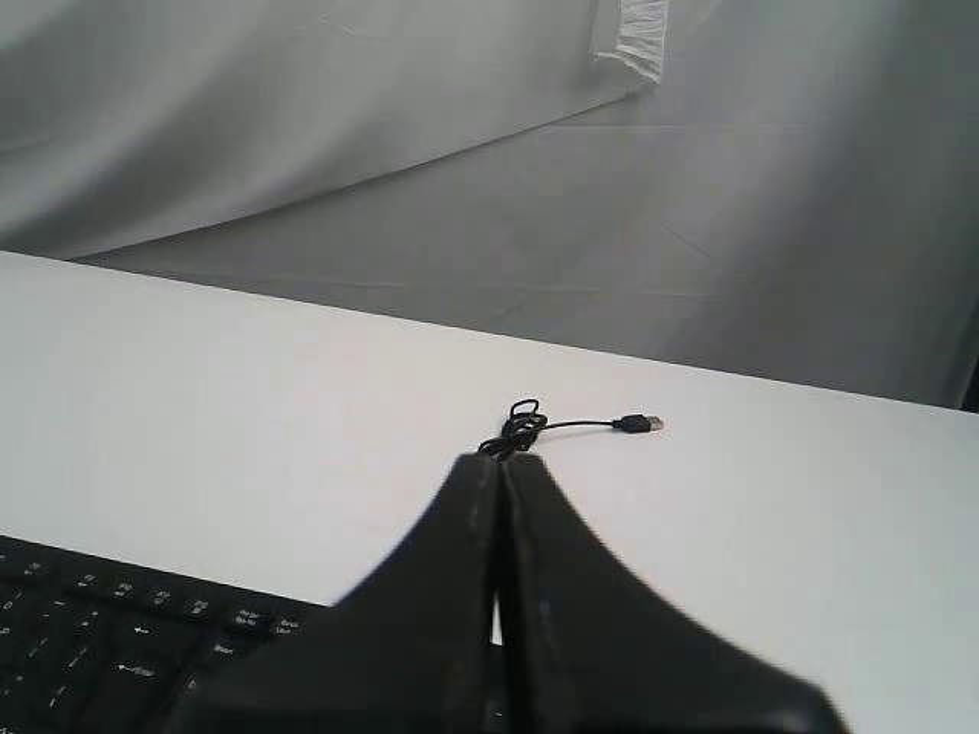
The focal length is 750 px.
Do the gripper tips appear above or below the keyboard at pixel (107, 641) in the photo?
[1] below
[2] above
2
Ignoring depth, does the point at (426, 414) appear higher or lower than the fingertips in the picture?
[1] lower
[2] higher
2
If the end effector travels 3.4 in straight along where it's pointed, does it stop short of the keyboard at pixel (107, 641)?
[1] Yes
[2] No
1
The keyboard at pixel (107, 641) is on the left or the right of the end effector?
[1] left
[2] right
1
